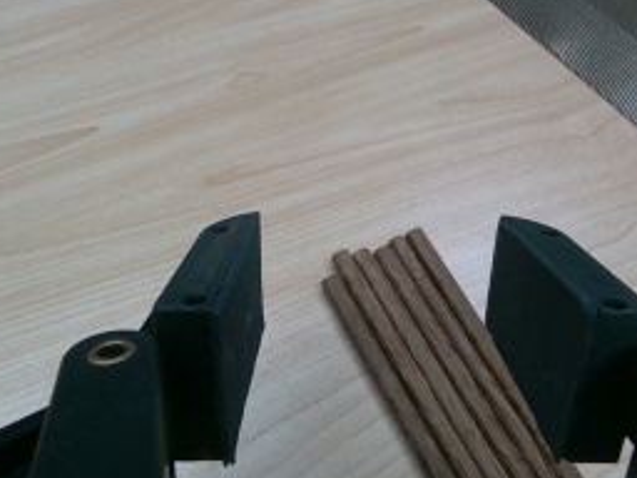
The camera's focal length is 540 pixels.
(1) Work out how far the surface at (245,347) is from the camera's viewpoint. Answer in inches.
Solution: 3.6in
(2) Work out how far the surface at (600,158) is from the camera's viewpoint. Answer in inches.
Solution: 9.3in
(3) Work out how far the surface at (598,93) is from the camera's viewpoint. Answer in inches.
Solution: 10.3in
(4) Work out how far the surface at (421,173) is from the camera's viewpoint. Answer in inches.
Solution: 9.1in
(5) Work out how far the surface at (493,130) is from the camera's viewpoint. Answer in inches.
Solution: 9.7in
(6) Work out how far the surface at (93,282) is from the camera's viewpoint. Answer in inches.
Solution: 7.9in
